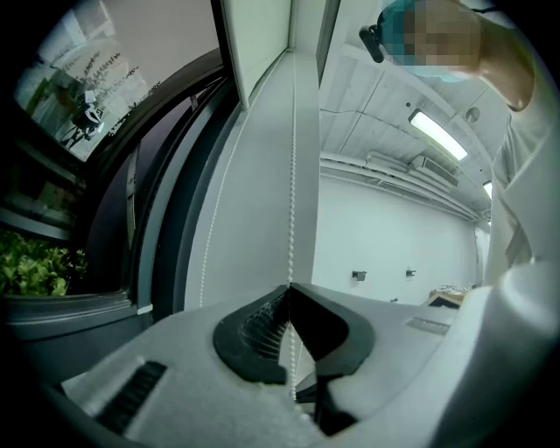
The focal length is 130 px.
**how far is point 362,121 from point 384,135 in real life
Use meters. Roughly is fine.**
Just about 0.39 meters.

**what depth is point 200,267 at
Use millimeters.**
215 millimeters.

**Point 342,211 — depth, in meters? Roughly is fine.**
Its depth is about 1.81 meters.

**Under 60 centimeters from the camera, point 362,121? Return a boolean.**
False

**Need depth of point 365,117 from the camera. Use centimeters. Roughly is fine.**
Its depth is about 116 centimeters.

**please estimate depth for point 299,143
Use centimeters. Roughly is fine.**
28 centimeters.

